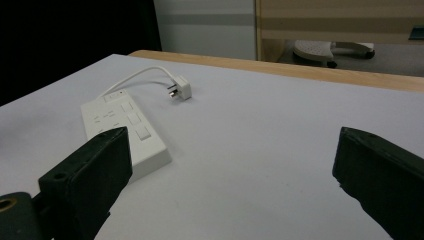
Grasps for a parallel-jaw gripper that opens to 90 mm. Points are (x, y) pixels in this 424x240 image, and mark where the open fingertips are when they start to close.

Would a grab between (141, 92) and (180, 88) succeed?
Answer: No

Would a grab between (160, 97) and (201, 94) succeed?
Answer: Yes

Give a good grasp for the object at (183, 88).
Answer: [[170, 102], [192, 89]]

